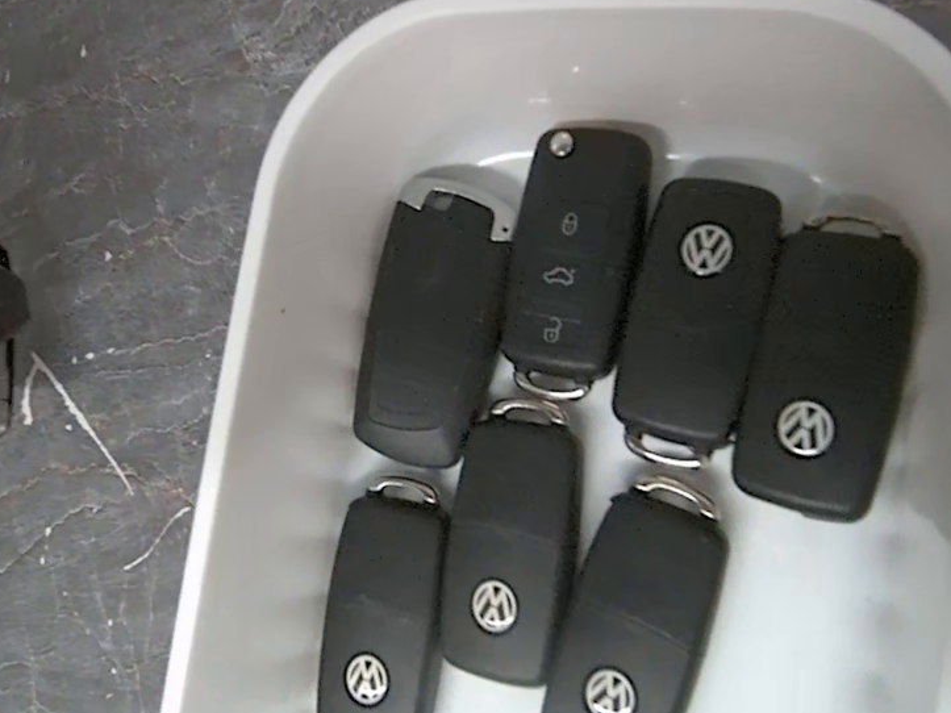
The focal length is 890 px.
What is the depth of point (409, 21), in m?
0.210
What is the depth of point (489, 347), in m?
0.244
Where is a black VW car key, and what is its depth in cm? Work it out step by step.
Location: (588, 182)
Edge pixels: (513, 248), (630, 271)
Size in the image = sqrt((630 - 513)^2 + (271 - 248)^2) = 119 px
Actual size: about 3.2 cm
Depth = focal length * actual size / size in the image = 890 * 3.2 / 119 = 23.9 cm
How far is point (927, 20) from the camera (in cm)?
22.9
